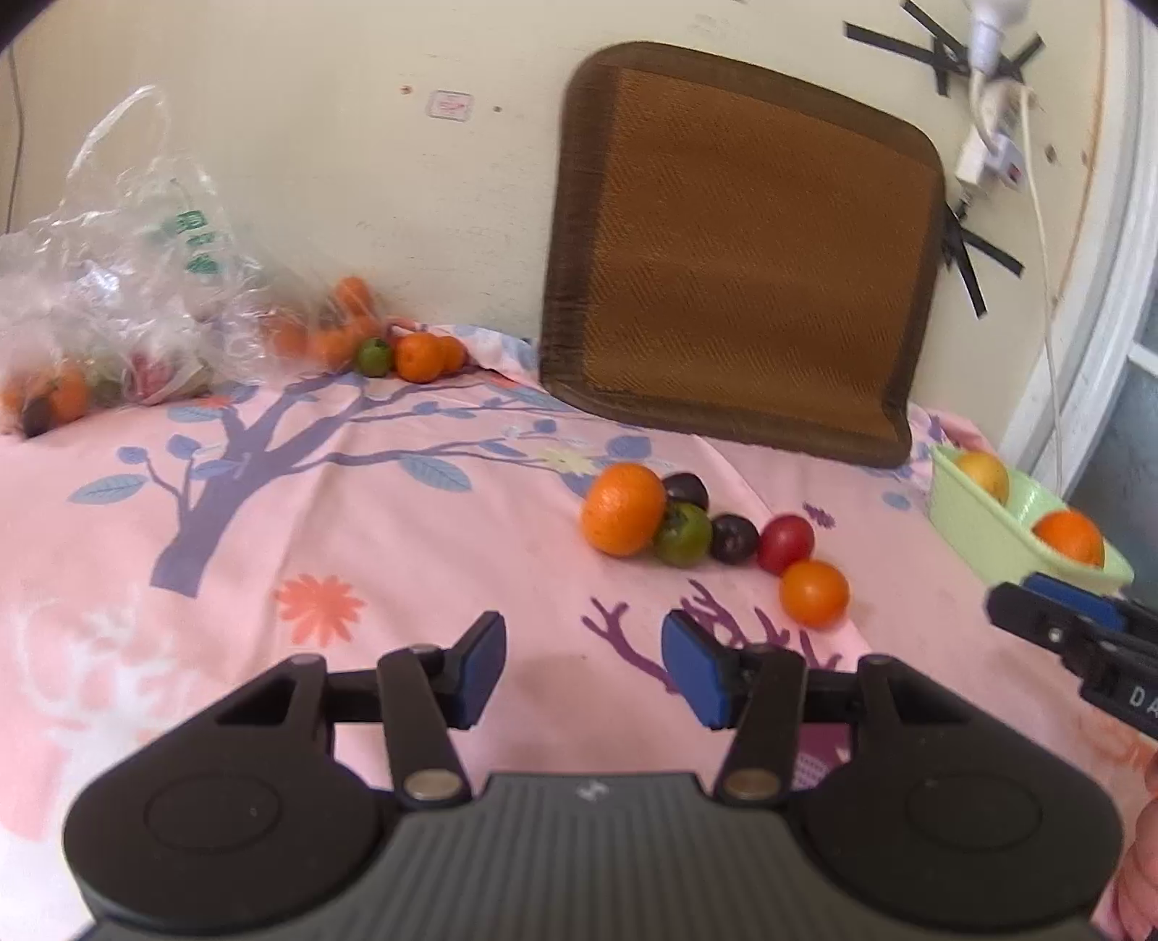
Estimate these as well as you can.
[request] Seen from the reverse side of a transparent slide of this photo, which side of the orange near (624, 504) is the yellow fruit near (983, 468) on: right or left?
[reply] Left
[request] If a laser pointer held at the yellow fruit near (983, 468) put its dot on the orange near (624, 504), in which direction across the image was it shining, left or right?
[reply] Left
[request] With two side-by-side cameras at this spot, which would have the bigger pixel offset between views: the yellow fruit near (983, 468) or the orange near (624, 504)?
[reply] The orange
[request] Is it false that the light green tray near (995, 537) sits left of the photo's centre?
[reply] Yes
